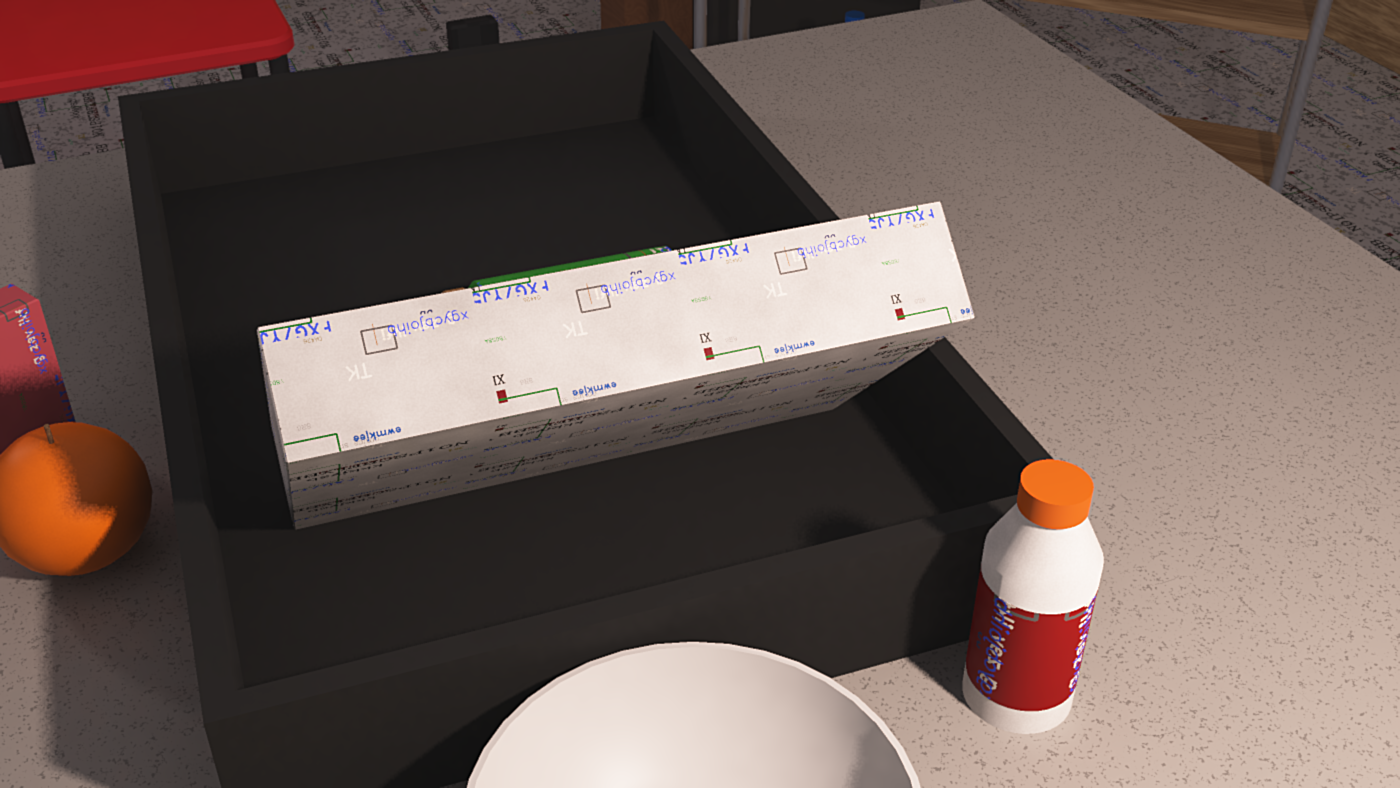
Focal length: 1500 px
* **the box at pixel (x=600, y=360) camera range (millimetres):** 639
* **straight-line distance the spot at pixel (x=898, y=245) to the bottle at pixel (x=1034, y=602) (millimetres):** 171
* **depth of the bottle at pixel (x=1034, y=602) (millimetres):** 635
* **sensor-to-spot at pixel (x=1347, y=194) distance (millimetres):** 2742
* **nearest pick (the spot at pixel (x=86, y=506), the spot at pixel (x=1352, y=103)):** spot at pixel (x=86, y=506)
* **far object the spot at pixel (x=1225, y=481) vs the spot at pixel (x=115, y=133):** spot at pixel (x=115, y=133)
